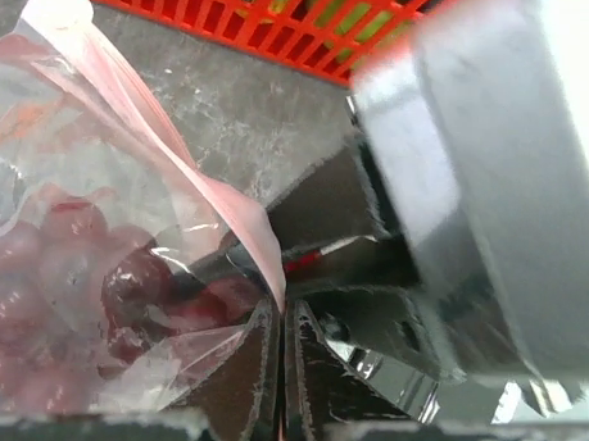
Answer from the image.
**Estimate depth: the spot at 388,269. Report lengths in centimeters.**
about 12.2 centimeters

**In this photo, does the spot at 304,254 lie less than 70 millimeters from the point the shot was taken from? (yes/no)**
no

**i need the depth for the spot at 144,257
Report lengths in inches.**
about 6.8 inches

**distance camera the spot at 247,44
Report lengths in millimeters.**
about 395 millimeters

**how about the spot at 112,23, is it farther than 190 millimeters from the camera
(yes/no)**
yes

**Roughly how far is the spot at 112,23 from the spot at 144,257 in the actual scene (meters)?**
about 0.274 meters

